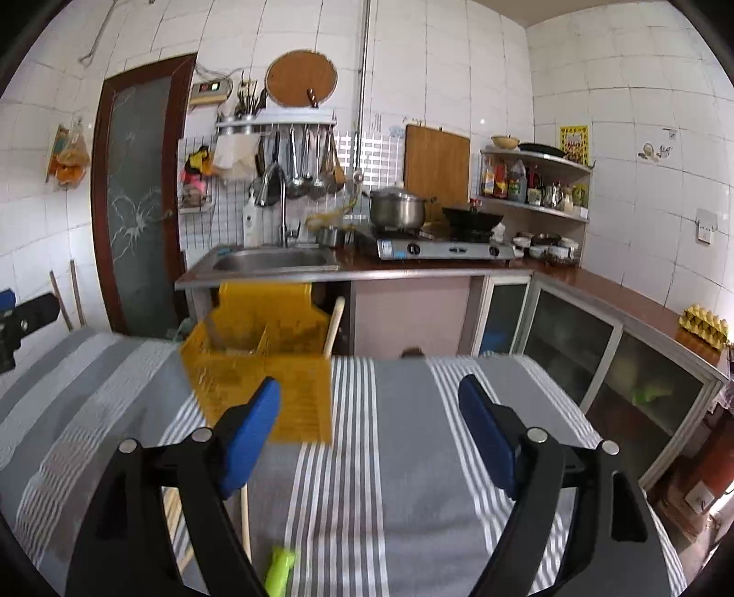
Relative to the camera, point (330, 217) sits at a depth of 138 centimetres.
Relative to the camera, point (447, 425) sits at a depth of 32 centimetres.
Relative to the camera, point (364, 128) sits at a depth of 129 centimetres.
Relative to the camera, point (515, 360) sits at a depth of 46 centimetres.
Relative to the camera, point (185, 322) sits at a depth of 123 centimetres.
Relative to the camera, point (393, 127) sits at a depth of 134 centimetres.
